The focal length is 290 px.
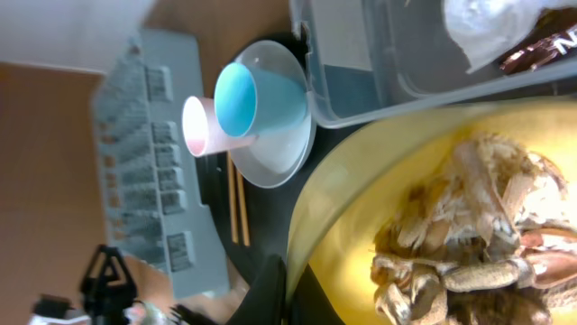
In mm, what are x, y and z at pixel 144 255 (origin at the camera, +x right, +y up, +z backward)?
(-361, -238, -744)

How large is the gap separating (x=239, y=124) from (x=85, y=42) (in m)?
0.79

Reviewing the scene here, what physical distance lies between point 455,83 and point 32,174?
1.08 metres

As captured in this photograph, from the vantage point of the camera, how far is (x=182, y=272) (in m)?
0.49

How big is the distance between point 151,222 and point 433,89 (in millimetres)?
710

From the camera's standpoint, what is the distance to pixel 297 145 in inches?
14.31

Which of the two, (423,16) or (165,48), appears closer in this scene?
(423,16)

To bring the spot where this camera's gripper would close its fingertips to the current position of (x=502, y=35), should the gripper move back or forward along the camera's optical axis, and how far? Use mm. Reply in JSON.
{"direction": "forward", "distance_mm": 76}

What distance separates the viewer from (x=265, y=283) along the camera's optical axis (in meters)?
0.07

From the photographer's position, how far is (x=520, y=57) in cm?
17.2

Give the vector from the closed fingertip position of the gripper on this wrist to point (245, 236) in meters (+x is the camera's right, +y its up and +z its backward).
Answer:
(-0.064, -0.084, -0.370)

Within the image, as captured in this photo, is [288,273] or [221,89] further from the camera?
[221,89]

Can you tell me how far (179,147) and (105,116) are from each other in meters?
0.51

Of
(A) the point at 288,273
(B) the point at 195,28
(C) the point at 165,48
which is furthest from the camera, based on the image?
(B) the point at 195,28

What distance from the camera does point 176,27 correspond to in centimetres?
61.2

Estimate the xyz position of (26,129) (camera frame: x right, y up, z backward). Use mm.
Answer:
(-768, 95, -858)

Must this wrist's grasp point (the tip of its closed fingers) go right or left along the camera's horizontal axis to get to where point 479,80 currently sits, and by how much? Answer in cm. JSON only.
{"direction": "right", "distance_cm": 14.2}

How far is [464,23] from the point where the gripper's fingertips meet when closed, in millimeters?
183

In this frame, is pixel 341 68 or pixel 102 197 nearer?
pixel 341 68

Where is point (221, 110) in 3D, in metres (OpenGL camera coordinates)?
(-0.072, 0.057, -0.326)

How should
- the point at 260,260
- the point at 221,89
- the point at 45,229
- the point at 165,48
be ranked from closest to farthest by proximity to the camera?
the point at 221,89, the point at 260,260, the point at 165,48, the point at 45,229

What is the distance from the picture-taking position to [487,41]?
0.18m

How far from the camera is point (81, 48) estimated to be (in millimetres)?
856

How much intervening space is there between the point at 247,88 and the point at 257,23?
0.15 m

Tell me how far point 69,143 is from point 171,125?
2.100 ft

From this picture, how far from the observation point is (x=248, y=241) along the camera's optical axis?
465mm

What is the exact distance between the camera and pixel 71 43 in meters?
0.83
